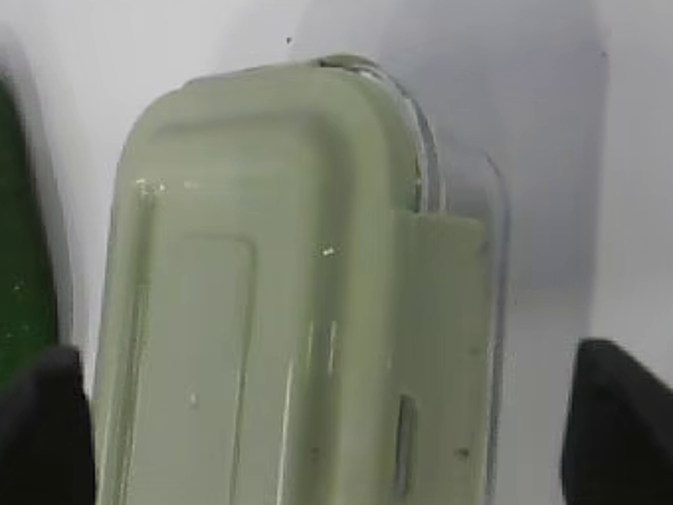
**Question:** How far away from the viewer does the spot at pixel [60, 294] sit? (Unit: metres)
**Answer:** About 0.384 metres.

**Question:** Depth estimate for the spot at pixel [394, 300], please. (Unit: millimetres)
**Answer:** About 177 millimetres.

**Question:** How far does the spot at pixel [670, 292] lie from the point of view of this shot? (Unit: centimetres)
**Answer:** About 19.5 centimetres.

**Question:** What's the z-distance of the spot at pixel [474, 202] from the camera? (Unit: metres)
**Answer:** About 0.233 metres.

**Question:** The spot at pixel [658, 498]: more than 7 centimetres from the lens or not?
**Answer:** Yes.

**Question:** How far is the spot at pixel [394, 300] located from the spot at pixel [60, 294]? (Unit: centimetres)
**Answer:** About 23.8 centimetres.

